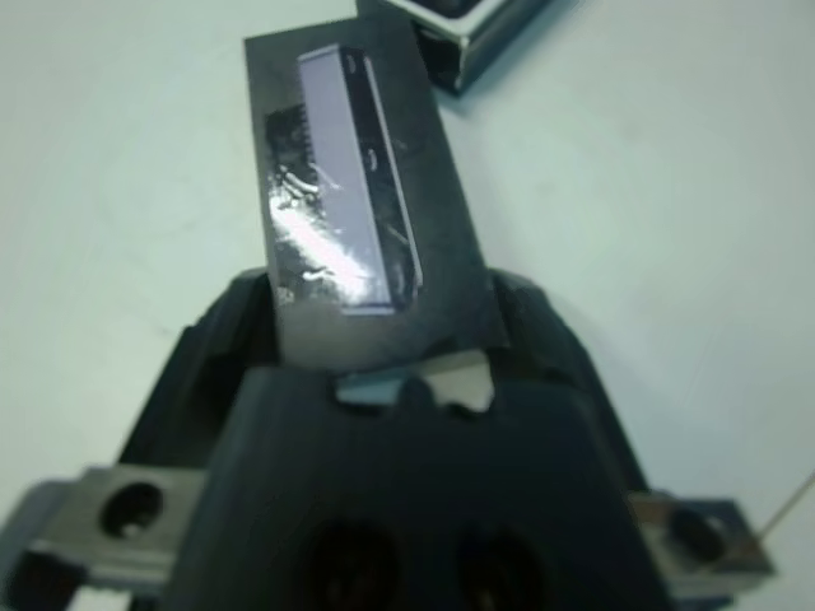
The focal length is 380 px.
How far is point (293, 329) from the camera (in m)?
0.09
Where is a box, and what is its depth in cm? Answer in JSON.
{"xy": [377, 273], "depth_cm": 9.3}
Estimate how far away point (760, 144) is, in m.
0.12
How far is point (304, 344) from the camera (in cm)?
9.0
